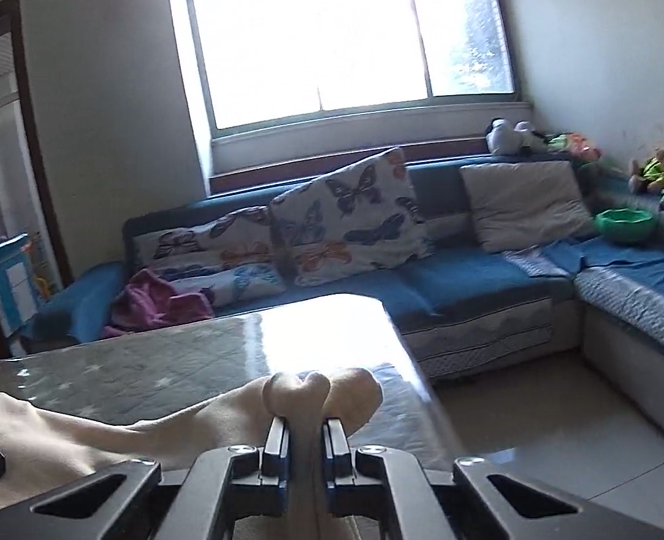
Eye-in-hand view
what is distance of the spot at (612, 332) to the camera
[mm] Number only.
1342

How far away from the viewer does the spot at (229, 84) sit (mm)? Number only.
2641

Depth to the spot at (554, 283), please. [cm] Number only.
146.5

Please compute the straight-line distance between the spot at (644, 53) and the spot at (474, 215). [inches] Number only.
49.3

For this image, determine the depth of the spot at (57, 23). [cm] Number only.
171.3

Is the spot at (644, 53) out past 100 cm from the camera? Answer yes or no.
yes

